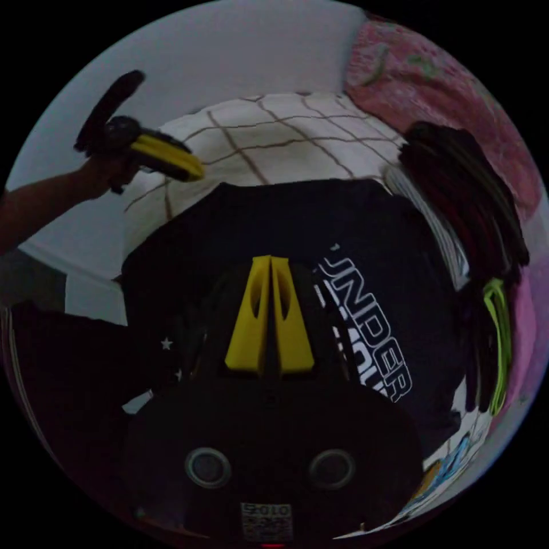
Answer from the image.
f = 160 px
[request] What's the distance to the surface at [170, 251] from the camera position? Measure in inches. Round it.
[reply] 11 in.
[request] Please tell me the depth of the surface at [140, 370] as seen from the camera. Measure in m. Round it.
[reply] 0.24 m.
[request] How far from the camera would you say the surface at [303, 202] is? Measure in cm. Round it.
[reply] 32 cm.
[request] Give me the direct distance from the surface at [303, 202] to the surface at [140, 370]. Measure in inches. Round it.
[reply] 20 in.
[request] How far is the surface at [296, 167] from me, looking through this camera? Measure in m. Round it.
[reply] 0.38 m.
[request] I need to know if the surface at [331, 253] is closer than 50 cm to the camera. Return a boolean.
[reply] True
